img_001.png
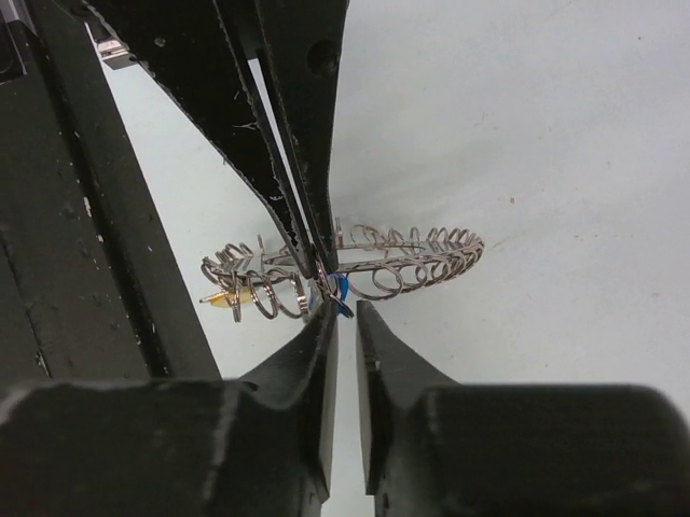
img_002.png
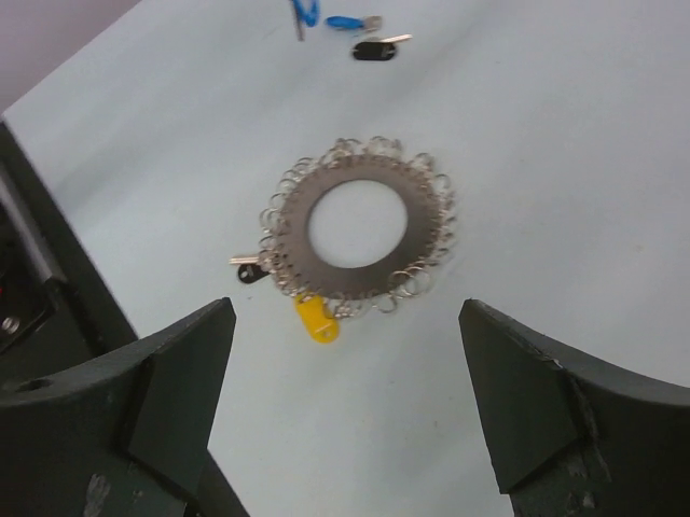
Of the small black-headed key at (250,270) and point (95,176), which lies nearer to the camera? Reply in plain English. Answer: Of the two, the small black-headed key at (250,270) and point (95,176), the one nearest the camera is the small black-headed key at (250,270).
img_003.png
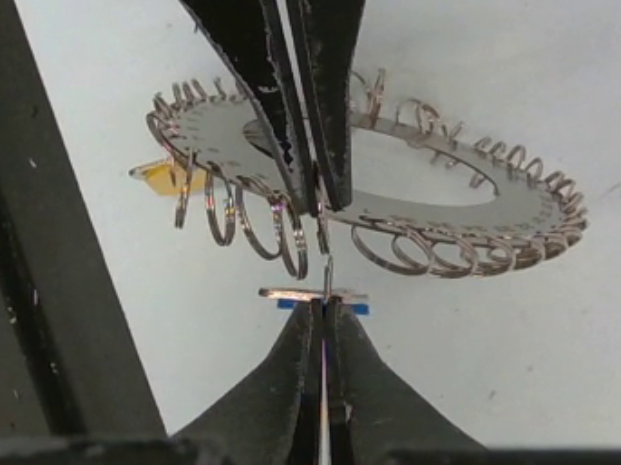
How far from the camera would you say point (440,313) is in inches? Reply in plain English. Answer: From the lens, point (440,313) is about 12.0 inches away.
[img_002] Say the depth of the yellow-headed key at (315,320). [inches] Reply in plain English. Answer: From the lens, the yellow-headed key at (315,320) is about 12.9 inches away.
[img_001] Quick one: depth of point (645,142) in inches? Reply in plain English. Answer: In camera coordinates, point (645,142) has a depth of 13.3 inches.
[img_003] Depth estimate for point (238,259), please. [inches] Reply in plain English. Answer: Point (238,259) has a depth from the camera of 11.9 inches.
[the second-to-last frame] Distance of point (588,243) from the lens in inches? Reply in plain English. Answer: The camera sees point (588,243) at a depth of 11.8 inches.
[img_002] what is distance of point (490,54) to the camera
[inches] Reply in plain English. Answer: The camera's distance to point (490,54) comes out to 15.6 inches.
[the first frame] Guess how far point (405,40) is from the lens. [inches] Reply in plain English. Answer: Point (405,40) has a depth from the camera of 13.1 inches.
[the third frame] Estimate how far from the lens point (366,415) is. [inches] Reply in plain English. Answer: The image puts point (366,415) at a depth of 3.4 inches.
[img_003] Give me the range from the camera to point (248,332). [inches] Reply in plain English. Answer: The depth of point (248,332) is 11.8 inches.
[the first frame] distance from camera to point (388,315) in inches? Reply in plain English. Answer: Point (388,315) is at a depth of 12.0 inches.
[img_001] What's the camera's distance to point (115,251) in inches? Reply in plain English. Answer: The distance between the lens and point (115,251) is 11.9 inches.
